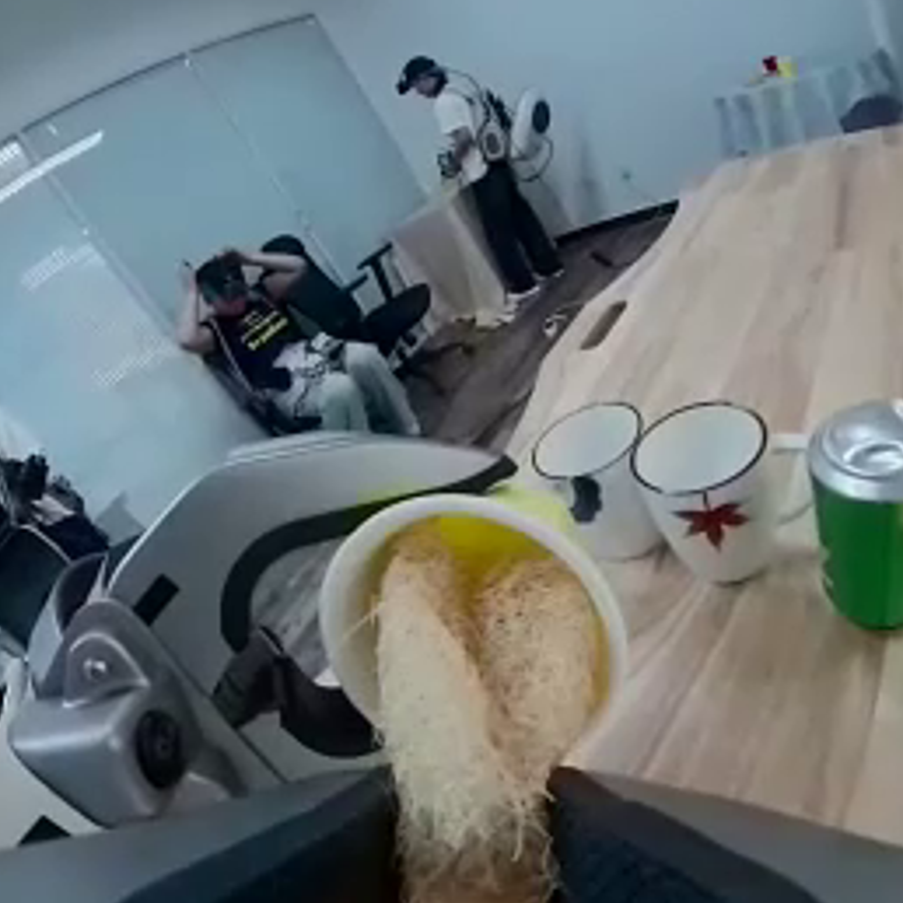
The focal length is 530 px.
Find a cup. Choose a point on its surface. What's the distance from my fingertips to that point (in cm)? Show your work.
Where the fingertips would meet: at (442, 760), depth: about 10.7 cm
Cup: at (705, 456), depth: about 27.4 cm
Ahead = object depth - fingertip depth = 27.4 - 10.7 = 16.7 cm
Right of the fingertips: about 13.2 cm
Down from the fingertips: about -8.3 cm
Total distance = sqrt(ahead^2 + right^2 + down^2) = sqrt(16.7^2 + 13.2^2 + (-8.3)^2) = 22.8 cm
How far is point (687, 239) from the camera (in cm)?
74.3
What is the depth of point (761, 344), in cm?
46.7
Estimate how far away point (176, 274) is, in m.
2.430
